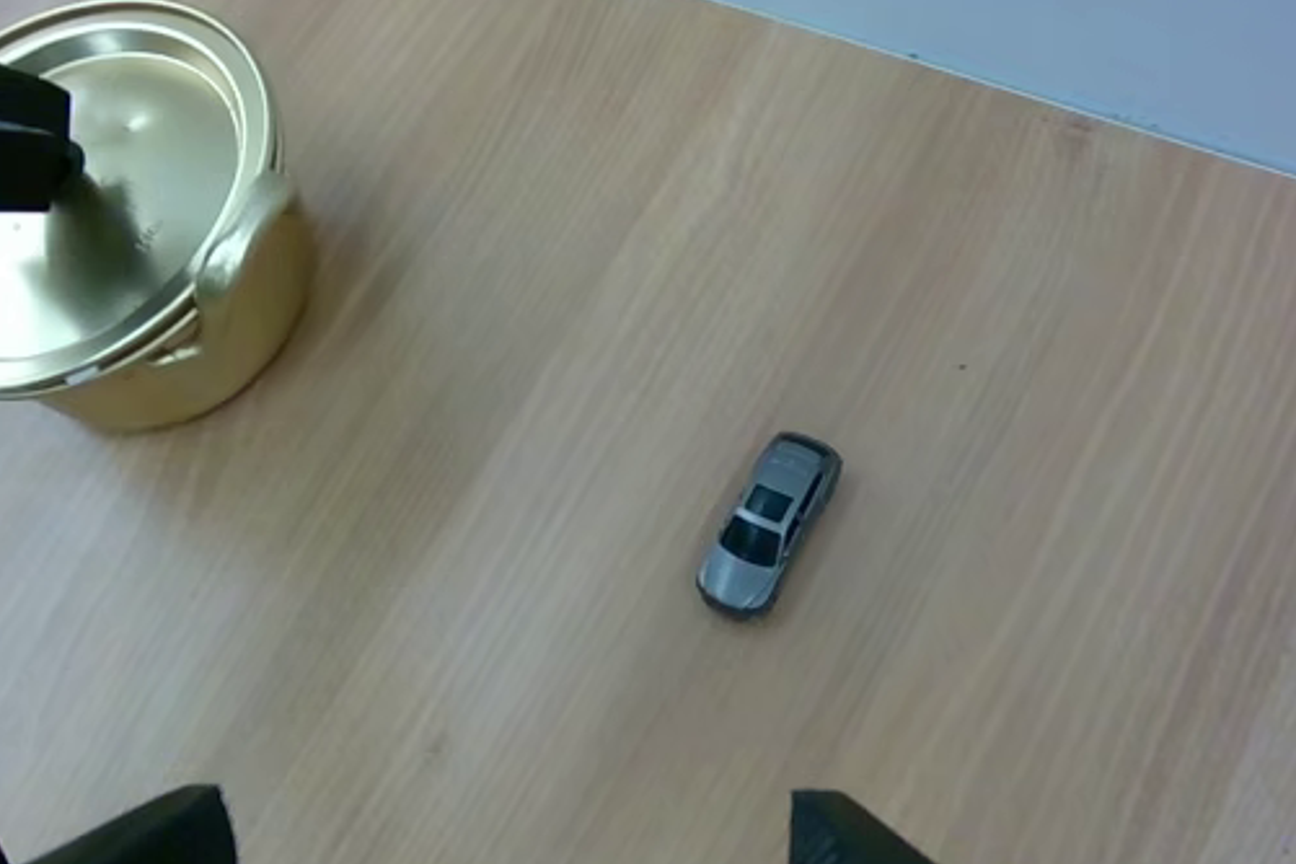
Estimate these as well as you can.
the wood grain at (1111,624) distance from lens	12.6 inches
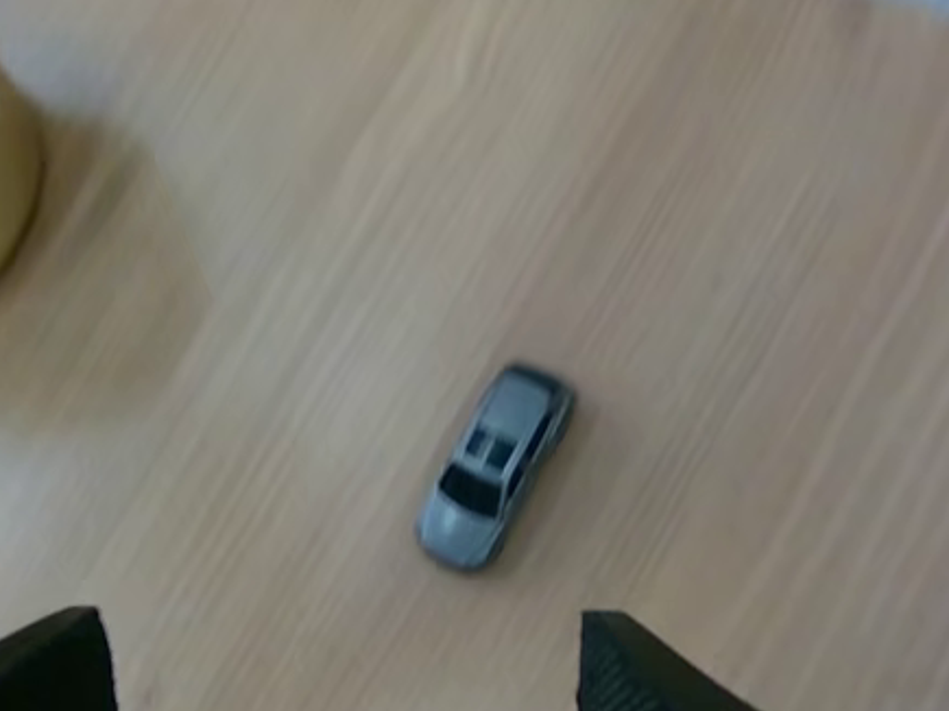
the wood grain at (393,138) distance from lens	12.1 inches
